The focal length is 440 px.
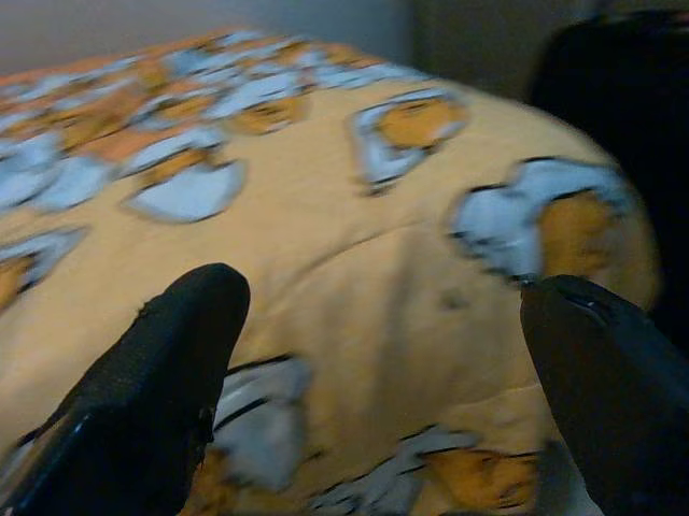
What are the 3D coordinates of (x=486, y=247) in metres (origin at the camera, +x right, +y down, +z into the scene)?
(0.131, -0.012, 0.421)

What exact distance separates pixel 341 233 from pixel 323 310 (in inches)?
2.96

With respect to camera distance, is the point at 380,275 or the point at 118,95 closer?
the point at 380,275

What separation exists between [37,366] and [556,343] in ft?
1.15

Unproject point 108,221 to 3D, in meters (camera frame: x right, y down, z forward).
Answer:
(-0.243, -0.039, 0.442)

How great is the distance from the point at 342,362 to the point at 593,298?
307mm

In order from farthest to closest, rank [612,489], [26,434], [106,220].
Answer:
[106,220] > [26,434] > [612,489]

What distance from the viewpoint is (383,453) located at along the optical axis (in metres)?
0.46

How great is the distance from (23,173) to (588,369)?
0.68m

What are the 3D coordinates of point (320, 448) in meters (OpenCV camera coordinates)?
(-0.026, 0.170, 0.398)

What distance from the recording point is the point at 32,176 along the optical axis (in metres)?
0.55

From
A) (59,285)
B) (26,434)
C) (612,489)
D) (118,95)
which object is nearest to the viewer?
(612,489)

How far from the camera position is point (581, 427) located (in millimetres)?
78

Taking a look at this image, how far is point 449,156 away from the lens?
1.562 feet

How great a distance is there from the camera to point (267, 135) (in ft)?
1.88

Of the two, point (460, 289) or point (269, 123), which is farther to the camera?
point (269, 123)

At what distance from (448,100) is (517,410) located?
15.63 inches

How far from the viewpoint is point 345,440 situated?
1.327ft

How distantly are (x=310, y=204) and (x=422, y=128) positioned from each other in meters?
0.19

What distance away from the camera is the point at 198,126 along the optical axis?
0.63 metres

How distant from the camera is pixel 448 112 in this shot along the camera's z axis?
1.813 feet

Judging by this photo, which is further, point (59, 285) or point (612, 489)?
point (59, 285)

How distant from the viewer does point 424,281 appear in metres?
0.39
